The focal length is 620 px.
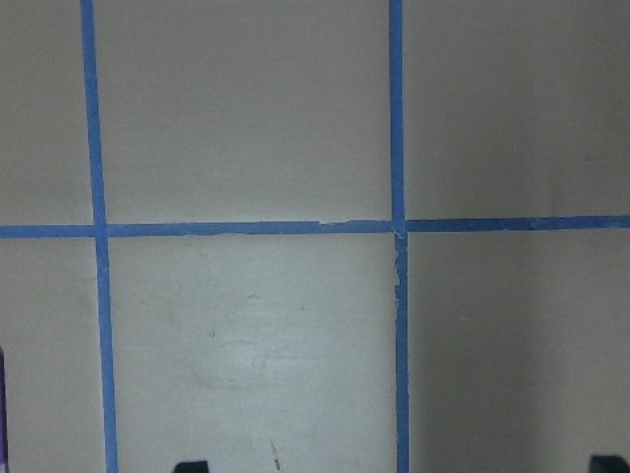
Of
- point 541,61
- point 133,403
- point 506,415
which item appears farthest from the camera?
point 133,403

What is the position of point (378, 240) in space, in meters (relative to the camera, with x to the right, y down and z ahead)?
(0.051, 0.003, 0.492)

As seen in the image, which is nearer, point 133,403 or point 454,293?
point 454,293

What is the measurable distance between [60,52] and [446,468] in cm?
45.6

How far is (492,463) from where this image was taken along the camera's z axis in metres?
0.499

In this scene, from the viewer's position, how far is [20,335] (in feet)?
1.762

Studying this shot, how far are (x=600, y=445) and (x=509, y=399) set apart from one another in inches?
3.24

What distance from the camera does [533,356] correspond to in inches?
19.17

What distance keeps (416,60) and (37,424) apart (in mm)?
436

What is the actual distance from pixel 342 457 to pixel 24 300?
0.296 m

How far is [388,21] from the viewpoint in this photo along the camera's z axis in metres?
0.473

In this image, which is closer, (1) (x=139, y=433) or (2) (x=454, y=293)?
(2) (x=454, y=293)

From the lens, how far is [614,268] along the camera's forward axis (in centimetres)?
47.2

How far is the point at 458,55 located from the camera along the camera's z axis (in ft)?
1.541

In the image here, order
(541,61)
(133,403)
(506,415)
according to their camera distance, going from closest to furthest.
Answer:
1. (541,61)
2. (506,415)
3. (133,403)

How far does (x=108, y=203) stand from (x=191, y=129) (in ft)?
0.298

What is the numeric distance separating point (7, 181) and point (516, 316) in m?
0.426

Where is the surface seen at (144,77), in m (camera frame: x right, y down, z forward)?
(-0.133, -0.124, 0.501)

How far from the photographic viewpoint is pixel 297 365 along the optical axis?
51.1 cm

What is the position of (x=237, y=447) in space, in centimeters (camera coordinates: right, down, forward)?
(-6.5, 17.7, 52.5)

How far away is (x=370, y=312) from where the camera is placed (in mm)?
499

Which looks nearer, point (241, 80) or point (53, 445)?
point (241, 80)

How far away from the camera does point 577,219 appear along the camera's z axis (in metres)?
0.472
